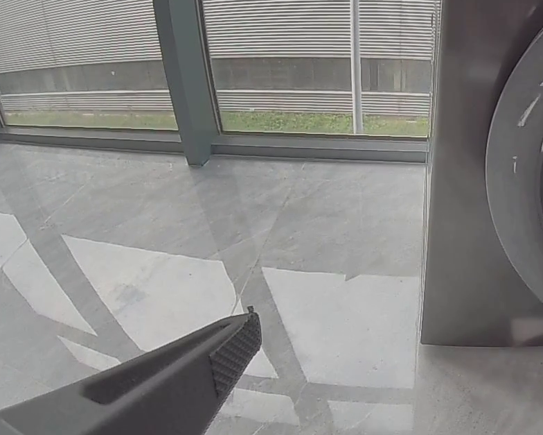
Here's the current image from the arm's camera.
Estimate how far the spot at pixel (x=280, y=434) lies from the spot at pixel (x=264, y=184) in the physical scene. (in meters) Leave out the unit.
=> 0.754
How far does the camera sit from the spot at pixel (x=264, y=184)? (in meters) Leave out the unit.
=> 1.195
Work out how far the spot at pixel (x=280, y=434) is from the camera's viewpoint. (in meters) Leave out the unit.
=> 0.604
Now find how far the spot at pixel (x=474, y=126) is from the spot at pixel (x=133, y=165). (in meters) Leave out the unit.
=> 1.347
The spot at pixel (x=474, y=126) or the spot at pixel (x=221, y=7): which one is nearer the camera?
=> spot at pixel (x=474, y=126)
What's the distance from my viewpoint to the spot at pixel (x=133, y=165)? (in meters) Leave out the unit.
=> 1.450
